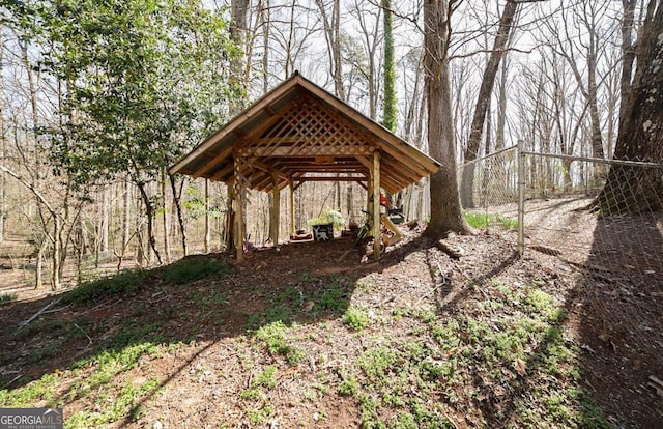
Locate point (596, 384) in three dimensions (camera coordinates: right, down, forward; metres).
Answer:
(2.30, 1.48, 2.38)

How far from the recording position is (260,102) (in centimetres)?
447

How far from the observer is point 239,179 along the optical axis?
16.9 ft

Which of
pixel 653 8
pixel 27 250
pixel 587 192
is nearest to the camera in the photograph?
pixel 653 8

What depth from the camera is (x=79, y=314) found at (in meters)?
3.90

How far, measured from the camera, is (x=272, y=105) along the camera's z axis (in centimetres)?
488

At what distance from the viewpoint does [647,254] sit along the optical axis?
3721 mm

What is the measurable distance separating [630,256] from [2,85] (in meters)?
15.2

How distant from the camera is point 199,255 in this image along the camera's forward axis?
20.2 feet

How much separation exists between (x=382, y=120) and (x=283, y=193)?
805cm

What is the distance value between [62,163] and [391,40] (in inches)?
442

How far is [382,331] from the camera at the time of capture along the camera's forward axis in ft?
10.3

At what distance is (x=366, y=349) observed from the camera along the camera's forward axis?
285 centimetres

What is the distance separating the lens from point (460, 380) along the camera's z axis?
8.16 ft

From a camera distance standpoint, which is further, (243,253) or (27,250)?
(27,250)

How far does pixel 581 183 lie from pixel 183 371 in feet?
32.1

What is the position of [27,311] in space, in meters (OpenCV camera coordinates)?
(-4.60, 1.47, 4.15)

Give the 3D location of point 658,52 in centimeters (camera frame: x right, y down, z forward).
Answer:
(548, -272, 460)

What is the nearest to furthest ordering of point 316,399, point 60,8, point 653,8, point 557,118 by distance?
1. point 316,399
2. point 60,8
3. point 653,8
4. point 557,118

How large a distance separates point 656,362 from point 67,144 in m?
9.16

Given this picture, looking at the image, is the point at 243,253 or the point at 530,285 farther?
the point at 243,253

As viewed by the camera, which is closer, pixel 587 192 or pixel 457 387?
pixel 457 387

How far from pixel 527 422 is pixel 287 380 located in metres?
1.99
